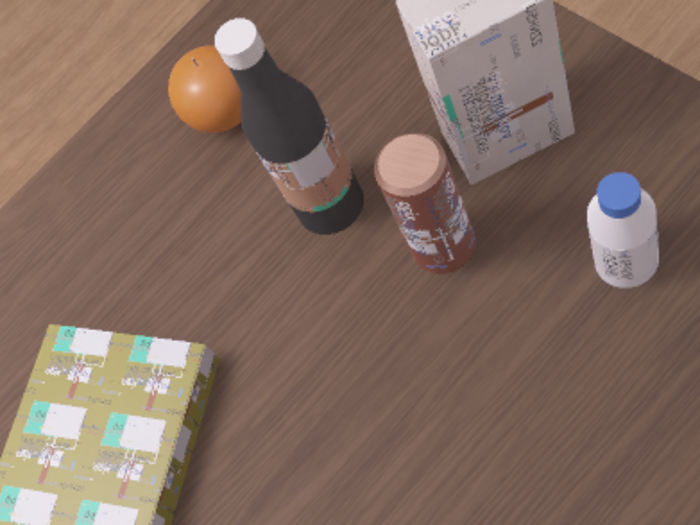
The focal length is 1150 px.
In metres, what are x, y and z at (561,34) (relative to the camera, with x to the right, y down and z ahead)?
(0.185, -0.199, 1.003)

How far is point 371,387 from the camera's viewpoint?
35.40 inches

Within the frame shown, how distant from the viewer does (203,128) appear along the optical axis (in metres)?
1.022

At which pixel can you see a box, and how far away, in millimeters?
[491,61], 838 millimeters

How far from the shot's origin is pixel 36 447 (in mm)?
919

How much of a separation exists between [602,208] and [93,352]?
1.401ft

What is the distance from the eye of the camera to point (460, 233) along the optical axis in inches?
34.91

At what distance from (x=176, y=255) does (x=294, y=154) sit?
0.630ft

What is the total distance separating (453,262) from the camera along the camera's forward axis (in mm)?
910

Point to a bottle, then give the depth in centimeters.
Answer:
(623, 232), 81.1 centimeters

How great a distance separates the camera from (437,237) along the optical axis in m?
0.871

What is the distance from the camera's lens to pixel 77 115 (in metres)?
2.150

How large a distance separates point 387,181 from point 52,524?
14.53 inches

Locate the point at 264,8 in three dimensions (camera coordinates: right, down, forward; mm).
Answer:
(-82, -243, 1109)

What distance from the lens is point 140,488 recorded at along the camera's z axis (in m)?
0.878
